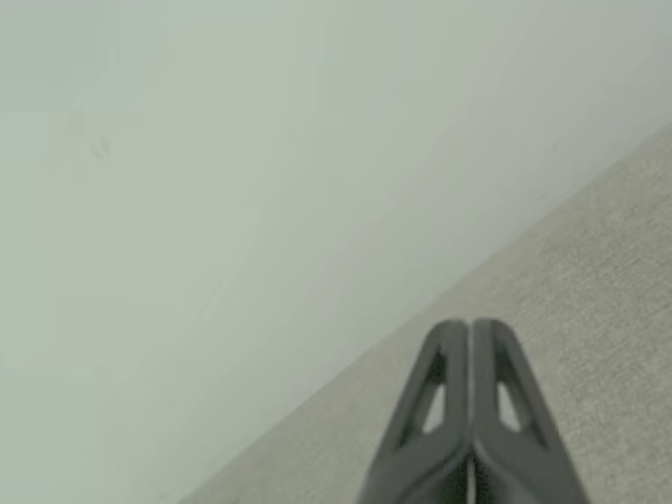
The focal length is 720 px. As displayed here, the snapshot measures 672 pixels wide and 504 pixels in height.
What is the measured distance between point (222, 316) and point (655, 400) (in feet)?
2.00

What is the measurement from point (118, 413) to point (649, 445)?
0.79 m

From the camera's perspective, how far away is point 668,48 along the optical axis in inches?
22.42

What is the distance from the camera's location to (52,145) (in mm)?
741

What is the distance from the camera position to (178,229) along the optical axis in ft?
2.49

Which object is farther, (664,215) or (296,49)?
(296,49)

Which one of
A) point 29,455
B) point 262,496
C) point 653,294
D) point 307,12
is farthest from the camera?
point 29,455

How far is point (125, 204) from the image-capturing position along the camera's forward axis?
0.76 m

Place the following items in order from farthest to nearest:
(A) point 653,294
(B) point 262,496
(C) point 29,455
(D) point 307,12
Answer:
(C) point 29,455, (D) point 307,12, (B) point 262,496, (A) point 653,294

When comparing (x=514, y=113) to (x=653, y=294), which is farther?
(x=514, y=113)

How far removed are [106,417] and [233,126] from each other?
0.44 meters

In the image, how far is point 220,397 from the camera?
2.845 feet

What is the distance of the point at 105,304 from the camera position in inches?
32.61

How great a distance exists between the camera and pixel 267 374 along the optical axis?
834 mm

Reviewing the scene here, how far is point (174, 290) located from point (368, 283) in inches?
8.36

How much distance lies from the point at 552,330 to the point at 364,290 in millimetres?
425

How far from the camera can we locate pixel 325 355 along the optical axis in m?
0.80

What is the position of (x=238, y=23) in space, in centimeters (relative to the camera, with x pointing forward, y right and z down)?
(64.2, -8.1, -19.5)

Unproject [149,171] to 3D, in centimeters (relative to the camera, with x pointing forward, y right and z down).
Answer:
(73.3, -17.7, -7.8)

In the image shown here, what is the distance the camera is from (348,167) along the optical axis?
0.69 meters

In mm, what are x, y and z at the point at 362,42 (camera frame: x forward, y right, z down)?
(625, 24, -180)

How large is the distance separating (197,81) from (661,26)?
407 mm
